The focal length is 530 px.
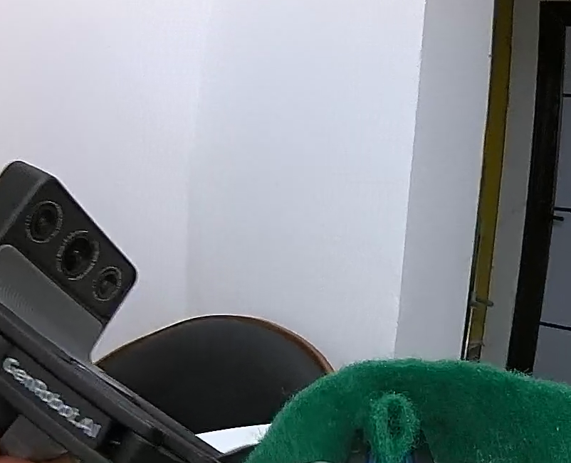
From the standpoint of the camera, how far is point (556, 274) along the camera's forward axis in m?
2.044

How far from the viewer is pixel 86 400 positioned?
13.2 cm

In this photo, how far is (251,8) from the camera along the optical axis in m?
0.874

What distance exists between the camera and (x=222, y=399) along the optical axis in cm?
76.0

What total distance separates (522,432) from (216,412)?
0.697 m

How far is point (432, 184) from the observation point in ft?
2.398

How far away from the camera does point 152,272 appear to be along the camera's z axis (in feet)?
3.171

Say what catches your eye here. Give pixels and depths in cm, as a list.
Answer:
- black chair (211, 363): 79.5 cm

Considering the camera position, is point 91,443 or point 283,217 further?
point 283,217

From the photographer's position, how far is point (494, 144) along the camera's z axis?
2095 mm

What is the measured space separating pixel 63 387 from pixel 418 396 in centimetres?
9.8

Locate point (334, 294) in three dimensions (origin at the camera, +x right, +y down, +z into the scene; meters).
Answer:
(0.071, 0.093, 0.773)

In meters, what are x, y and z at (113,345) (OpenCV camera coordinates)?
(-0.327, 0.199, 0.944)

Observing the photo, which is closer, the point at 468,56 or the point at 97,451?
the point at 97,451

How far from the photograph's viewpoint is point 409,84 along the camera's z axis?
0.683 m

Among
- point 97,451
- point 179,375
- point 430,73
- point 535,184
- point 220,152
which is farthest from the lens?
point 535,184

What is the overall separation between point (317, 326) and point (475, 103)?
442mm

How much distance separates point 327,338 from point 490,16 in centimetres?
62.1
